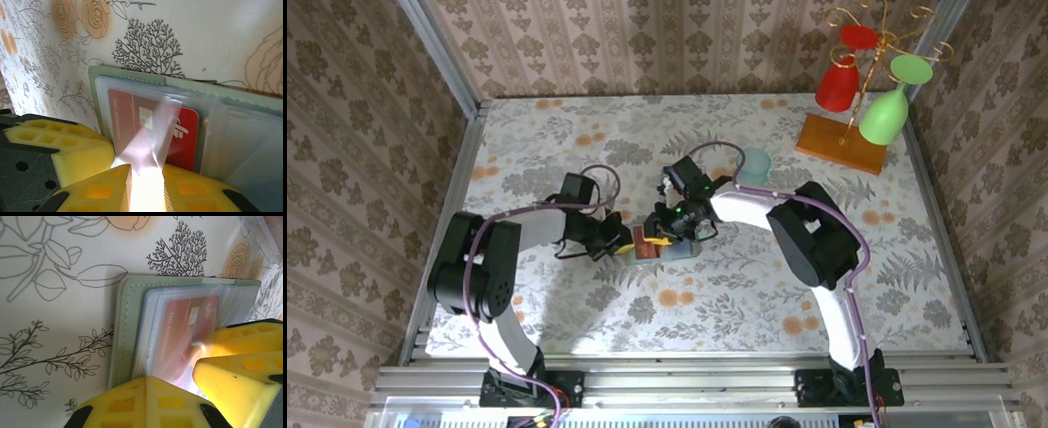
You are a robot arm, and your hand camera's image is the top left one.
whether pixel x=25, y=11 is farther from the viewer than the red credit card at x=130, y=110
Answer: yes
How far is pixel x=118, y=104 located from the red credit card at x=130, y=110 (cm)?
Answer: ~1.0 cm
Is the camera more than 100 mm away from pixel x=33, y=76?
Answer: yes
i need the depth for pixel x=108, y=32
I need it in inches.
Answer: Pixel x=108, y=32 sits about 3.8 in away.
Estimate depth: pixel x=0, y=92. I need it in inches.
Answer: It's roughly 17.8 in from the lens.
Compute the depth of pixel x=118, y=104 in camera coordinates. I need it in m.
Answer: Maybe 0.101 m.
